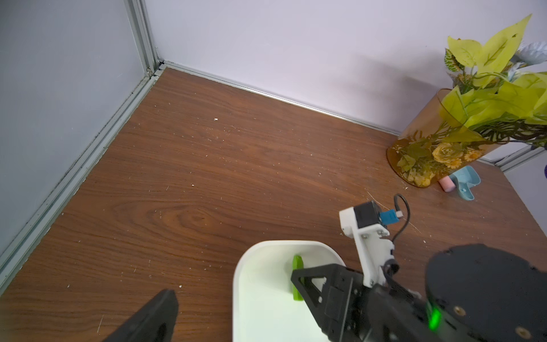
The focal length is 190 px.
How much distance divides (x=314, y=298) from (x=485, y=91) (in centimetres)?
42.8

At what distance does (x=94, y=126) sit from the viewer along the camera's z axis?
14.68 inches

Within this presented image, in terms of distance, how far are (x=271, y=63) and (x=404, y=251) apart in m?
0.508

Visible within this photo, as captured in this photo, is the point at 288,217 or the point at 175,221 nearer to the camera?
the point at 175,221

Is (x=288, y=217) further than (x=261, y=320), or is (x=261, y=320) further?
(x=288, y=217)

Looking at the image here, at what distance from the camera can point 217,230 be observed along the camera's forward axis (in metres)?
0.320

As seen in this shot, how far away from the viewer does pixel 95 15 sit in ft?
1.133

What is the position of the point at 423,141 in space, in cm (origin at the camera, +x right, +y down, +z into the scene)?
(34.9, -8.7, 44.4)

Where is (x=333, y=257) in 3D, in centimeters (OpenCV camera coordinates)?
(8.3, 9.9, 26.6)

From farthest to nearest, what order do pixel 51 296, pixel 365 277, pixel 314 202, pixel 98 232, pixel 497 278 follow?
pixel 314 202 > pixel 98 232 > pixel 51 296 > pixel 365 277 > pixel 497 278

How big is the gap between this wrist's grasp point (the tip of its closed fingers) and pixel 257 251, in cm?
15.8

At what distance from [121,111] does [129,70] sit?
108 millimetres

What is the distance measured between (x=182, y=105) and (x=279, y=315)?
445mm

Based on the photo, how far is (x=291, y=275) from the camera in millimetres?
292

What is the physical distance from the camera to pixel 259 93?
1.782 feet

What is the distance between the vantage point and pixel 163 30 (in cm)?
46.1

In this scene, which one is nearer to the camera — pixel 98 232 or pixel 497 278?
pixel 497 278

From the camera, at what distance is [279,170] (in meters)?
0.416

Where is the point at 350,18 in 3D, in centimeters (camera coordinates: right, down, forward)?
(16.8, -33.2, 41.6)

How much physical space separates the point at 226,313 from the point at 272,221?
14.7cm

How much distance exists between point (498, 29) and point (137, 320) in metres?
0.711

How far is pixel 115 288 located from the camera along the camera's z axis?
0.826 feet

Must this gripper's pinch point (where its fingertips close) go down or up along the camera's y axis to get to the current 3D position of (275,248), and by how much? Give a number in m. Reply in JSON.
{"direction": "down", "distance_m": 0.035}

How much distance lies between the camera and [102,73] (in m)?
0.379

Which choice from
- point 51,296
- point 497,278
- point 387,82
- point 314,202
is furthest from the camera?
point 387,82

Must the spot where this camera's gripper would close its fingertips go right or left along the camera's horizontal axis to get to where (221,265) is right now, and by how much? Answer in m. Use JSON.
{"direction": "left", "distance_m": 0.079}

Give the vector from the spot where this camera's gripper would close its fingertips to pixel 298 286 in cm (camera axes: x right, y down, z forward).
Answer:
(3.2, 7.7, 15.5)
